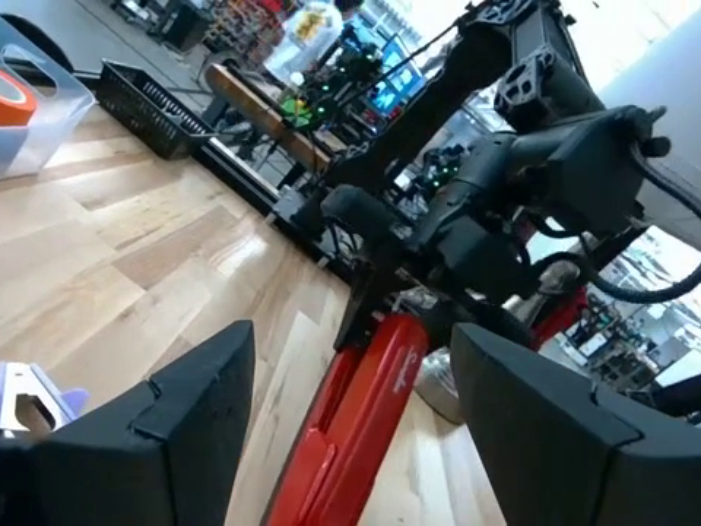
Operator: how far away is the spot at pixel 121,281 from the camera in this shot
(in millimeters) Just the number.
Robot: 377
Operator: how far away is the spot at pixel 48,146 from the camera in this shot
(in millimeters) Just the number.
Robot: 383
Operator: how far away is the spot at pixel 643,84 from the camera in this shot
(in millimeters) Just the number.
Robot: 510
Operator: how far away is the spot at pixel 341,345 from the camera in this shot
(in millimeters) Just the number.
Robot: 360
Operator: how far away is the spot at pixel 209,357 from the camera in this shot
(in millimeters) Just the number.
Robot: 82
